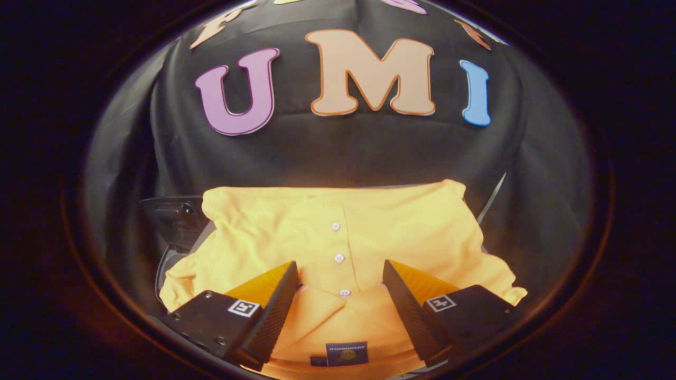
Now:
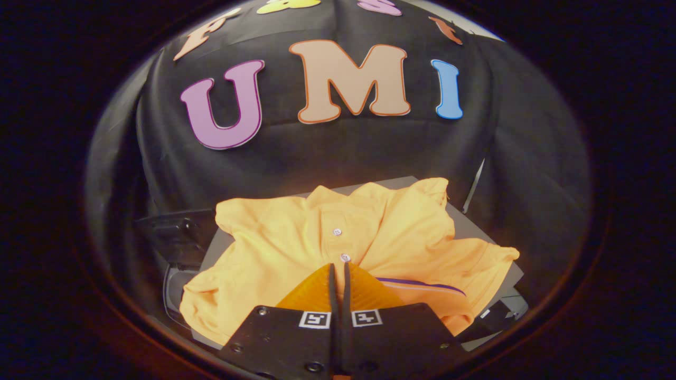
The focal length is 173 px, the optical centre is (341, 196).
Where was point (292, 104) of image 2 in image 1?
[307, 94]
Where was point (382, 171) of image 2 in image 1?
[398, 172]
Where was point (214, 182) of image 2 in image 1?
[222, 168]
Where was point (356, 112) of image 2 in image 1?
[375, 107]
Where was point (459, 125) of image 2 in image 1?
[485, 133]
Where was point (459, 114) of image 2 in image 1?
[487, 120]
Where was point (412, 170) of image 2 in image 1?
[430, 175]
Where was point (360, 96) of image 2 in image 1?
[381, 90]
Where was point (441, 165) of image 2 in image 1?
[461, 173]
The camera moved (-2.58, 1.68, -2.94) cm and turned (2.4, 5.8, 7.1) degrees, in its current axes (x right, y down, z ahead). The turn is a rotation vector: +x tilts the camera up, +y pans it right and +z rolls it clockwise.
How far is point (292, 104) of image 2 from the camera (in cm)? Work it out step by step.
In image 1: (307, 94)
Lens distortion: too large to triangulate
Depth by eye ≈ 37.6 cm
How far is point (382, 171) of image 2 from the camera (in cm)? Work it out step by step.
In image 1: (398, 172)
Lens distortion: small
With the camera's turn undone = (398, 172) rotated by (-2.4, -5.8, -7.1) degrees = (376, 174)
Disparity in x = 376 - 382 = -6 px, too small to triangulate
Depth by eye ≈ 56.6 cm
